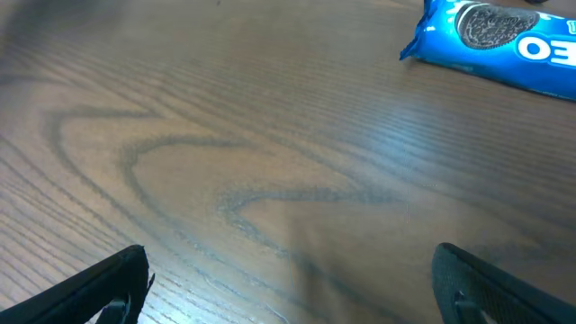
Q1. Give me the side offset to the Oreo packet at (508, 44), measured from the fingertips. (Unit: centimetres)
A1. right: 14.2

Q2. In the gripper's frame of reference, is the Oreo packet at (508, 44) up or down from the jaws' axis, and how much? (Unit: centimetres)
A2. up: 6.2

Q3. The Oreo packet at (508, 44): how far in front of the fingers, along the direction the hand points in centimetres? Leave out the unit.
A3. 12.8

